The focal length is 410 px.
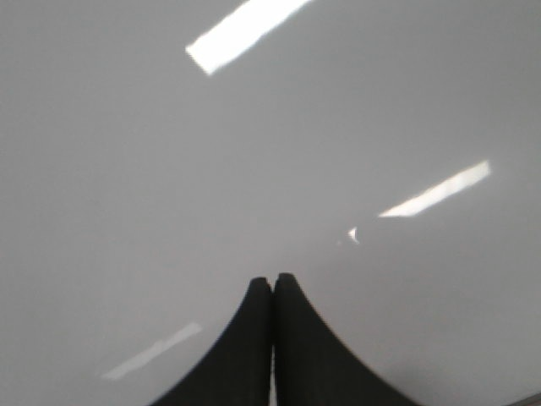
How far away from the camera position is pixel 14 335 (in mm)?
248

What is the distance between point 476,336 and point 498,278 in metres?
0.026

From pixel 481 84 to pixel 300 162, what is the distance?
0.291 ft

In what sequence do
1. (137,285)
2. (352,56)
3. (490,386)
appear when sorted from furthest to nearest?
1. (137,285)
2. (352,56)
3. (490,386)

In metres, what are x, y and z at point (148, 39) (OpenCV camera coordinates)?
(-0.072, -0.089, 0.239)

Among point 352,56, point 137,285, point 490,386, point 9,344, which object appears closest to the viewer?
point 490,386

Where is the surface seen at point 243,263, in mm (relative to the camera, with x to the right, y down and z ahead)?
(-15, 35, 211)

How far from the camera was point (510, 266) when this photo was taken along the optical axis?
0.177m

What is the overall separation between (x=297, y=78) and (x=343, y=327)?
125 millimetres

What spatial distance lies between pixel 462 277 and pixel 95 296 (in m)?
0.191

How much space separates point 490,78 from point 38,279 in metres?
0.264

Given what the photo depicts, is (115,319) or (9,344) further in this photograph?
(9,344)

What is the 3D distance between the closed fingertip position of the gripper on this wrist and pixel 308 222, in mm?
89

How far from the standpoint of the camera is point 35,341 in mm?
244

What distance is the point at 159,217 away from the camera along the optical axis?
22.7 cm

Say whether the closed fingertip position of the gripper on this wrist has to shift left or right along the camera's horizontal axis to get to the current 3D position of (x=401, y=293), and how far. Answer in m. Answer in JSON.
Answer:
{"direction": "right", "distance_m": 0.057}

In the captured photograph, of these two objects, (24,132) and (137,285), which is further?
(24,132)

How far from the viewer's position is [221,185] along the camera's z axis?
0.218 metres

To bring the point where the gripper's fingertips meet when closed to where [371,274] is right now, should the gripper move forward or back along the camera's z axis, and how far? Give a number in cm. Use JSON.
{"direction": "forward", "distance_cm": 7.6}

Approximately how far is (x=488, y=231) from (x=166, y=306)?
16.1 cm

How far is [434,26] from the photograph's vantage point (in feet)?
0.639

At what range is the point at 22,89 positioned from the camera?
0.862 ft

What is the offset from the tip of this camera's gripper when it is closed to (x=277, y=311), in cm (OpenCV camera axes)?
(0.0, -0.5, -2.3)

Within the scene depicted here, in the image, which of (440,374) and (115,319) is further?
(115,319)

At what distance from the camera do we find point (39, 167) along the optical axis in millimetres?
254

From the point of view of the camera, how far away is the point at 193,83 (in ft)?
0.748

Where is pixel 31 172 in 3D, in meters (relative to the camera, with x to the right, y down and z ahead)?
(-0.148, -0.013, 0.255)
